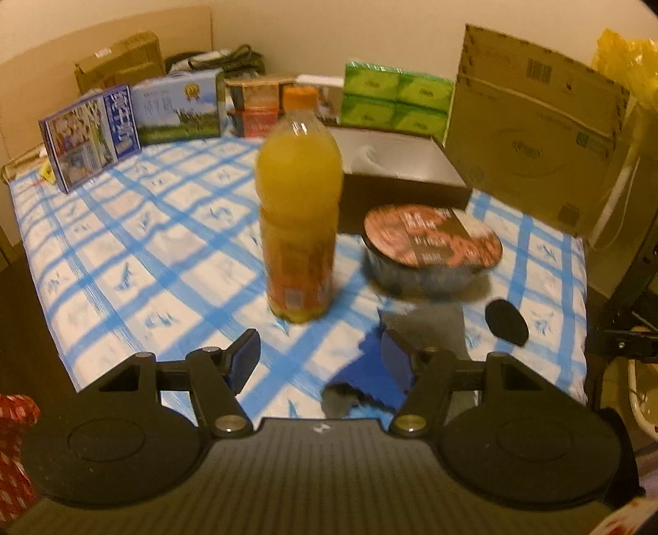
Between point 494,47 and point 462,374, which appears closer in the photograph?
point 462,374

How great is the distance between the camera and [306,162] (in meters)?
0.271

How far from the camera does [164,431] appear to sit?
5.3 centimetres

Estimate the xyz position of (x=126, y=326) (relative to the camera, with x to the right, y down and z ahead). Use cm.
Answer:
(-27.3, 9.2, 36.0)

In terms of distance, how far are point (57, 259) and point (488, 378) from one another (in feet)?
2.204

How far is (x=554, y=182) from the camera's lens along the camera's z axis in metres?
0.544

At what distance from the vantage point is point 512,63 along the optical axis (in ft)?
1.503

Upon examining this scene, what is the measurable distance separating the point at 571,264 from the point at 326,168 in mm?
593

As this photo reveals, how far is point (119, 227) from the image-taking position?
51.8 centimetres

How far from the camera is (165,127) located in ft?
2.616

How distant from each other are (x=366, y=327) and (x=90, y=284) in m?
0.445

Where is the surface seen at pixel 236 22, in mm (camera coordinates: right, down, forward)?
(-492, -1376, 1330)

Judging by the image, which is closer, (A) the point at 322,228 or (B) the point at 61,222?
(A) the point at 322,228

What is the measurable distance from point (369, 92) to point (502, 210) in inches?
16.66

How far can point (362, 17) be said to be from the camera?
1.028 meters

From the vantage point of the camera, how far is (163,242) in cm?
49.1

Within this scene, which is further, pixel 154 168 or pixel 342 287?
pixel 154 168
